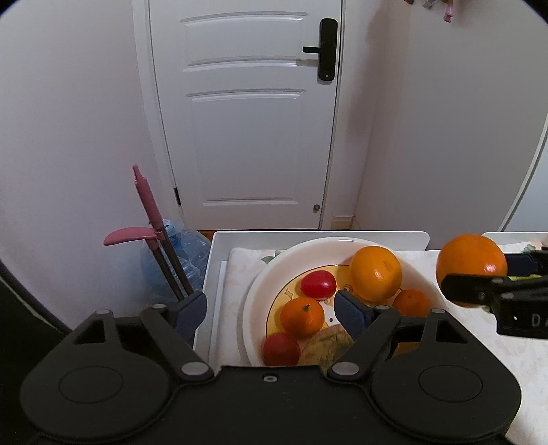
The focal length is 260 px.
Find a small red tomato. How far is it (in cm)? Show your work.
Position in the image: (318, 284)
Edge pixels: (300, 285), (336, 285)
Span in the image = 336 - 300 = 36 px
Actual span ≈ 3.6 cm
Distance = focal length * actual span / span in the image = 260 * 3.6 / 36 = 26.0 cm
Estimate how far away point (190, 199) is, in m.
1.27
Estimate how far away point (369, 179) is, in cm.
113.5
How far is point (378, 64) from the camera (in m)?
0.81
